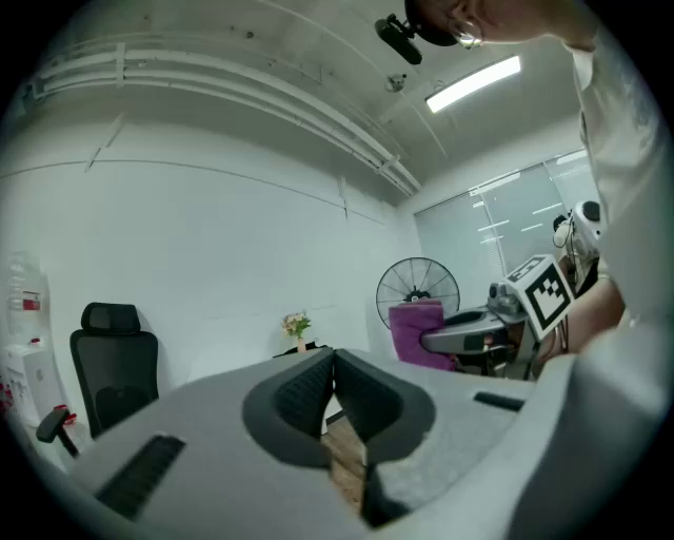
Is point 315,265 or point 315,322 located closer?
point 315,322

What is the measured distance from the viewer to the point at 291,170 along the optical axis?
1.453 meters

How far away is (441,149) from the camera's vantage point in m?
1.846

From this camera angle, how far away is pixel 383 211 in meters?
2.527

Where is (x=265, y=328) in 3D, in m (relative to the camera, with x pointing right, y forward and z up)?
(-0.497, 1.009, -0.404)

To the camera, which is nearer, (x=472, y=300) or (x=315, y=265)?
(x=315, y=265)

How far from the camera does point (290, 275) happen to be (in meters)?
1.216

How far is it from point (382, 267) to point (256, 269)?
1572 millimetres

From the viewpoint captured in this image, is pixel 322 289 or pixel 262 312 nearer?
pixel 262 312

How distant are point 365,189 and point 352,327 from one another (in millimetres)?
2042

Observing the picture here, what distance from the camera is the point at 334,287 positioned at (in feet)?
4.843

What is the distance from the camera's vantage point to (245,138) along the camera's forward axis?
45.71 inches

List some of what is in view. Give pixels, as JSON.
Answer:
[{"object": "cloth", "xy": [414, 329]}]

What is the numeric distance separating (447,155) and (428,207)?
1.051 meters

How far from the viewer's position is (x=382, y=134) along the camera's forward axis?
2061 mm

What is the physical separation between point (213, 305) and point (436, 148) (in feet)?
12.656

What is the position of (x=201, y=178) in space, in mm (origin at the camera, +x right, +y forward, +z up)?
(-1015, 870, 684)

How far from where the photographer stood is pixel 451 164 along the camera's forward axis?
2077 millimetres
